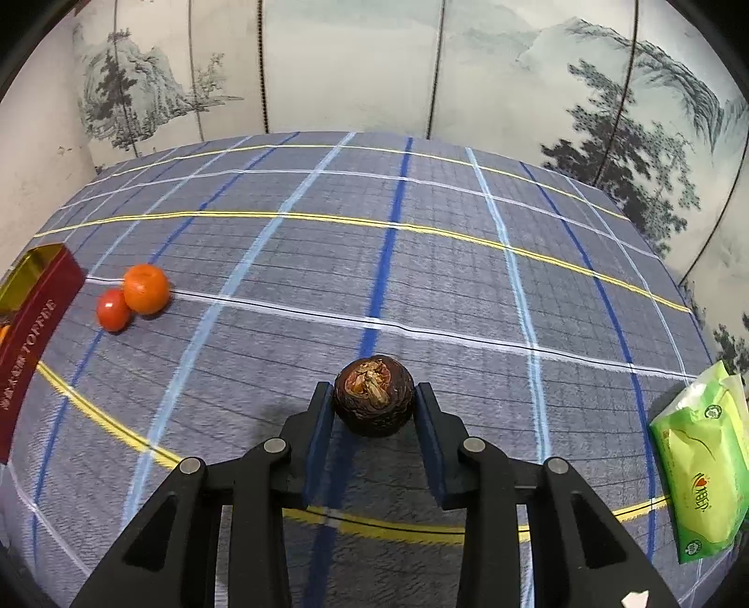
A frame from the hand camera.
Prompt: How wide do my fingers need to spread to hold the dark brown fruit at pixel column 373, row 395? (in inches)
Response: 1.2 inches

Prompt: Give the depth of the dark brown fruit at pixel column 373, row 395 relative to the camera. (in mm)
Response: 104 millimetres

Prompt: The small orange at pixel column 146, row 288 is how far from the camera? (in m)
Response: 0.150 metres

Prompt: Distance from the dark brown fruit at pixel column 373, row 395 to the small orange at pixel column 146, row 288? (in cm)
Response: 16.6 centimetres

